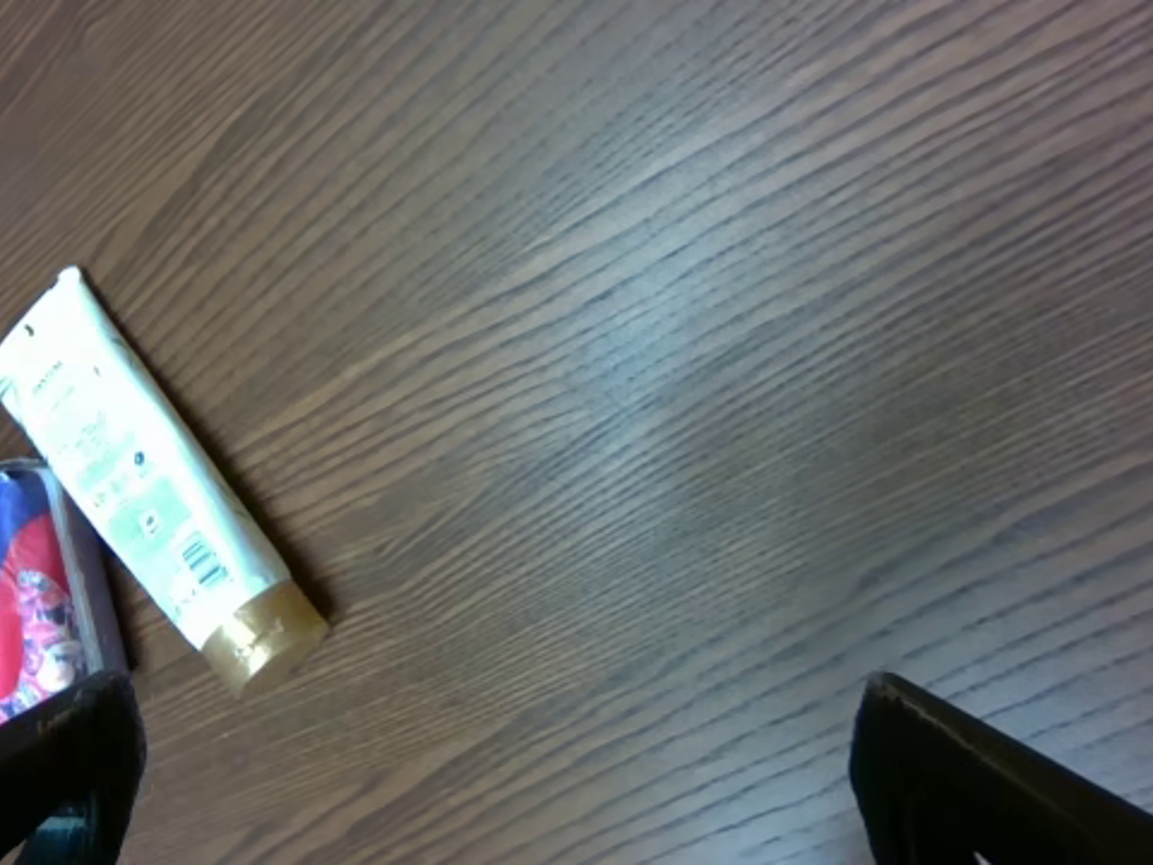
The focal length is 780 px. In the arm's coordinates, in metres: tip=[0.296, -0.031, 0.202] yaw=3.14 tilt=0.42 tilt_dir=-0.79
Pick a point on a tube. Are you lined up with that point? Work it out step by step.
Tube: at (63, 373)
Spot straight below the gripper: (664, 450)
Offset right in the picture: about -0.272 m
Offset up in the picture: about 0.024 m
Picture right, in the arm's axes = (cos(yaw), sin(yaw)) = (cos(3.14), sin(3.14)) = (-1.000, 0.002)
Picture up, in the arm's axes = (-sin(yaw), cos(yaw)) = (-0.002, -1.000)
Move = offset right * picture right + offset up * picture up = -0.272 * (-1.000, 0.002) + 0.024 * (-0.002, -1.000) = (0.272, -0.025) m
Goal = tip + move = (0.296, -0.031) + (0.272, -0.025) = (0.568, -0.056) m
Distance to move = sqrt(0.272^2 + (-0.025)^2) = 0.273 m
Lined up (within 0.02 m)? 0.273 >= 0.02, so no
